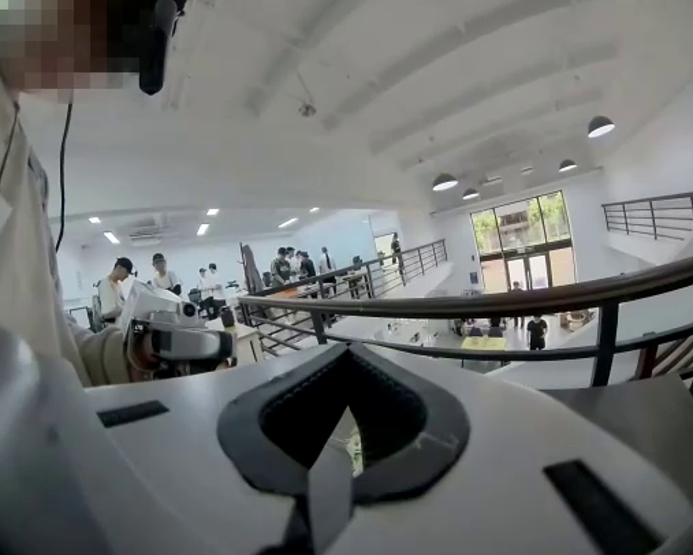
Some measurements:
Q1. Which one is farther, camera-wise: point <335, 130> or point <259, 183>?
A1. Point <335, 130> is deeper.

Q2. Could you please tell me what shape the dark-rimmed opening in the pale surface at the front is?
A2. It is roughly shaped like a spade or teardrop, with a point at the top.

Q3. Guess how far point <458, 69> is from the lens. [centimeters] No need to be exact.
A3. Approximately 198 cm.

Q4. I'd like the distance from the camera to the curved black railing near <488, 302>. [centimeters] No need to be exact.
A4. Its depth is about 62 cm.

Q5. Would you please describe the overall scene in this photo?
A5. The photo shows a bright, white-walled indoor space with an upper level overlooking a lower floor. Several people are standing around on both levels, and daylight comes in through a tall window at the far end. A pale device with a dark-rimmed opening fills much of the foreground.

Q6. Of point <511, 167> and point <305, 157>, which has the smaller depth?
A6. Point <305, 157>, by the look of it.

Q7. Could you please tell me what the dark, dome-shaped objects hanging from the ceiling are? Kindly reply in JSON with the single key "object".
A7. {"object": "pendant lamps"}

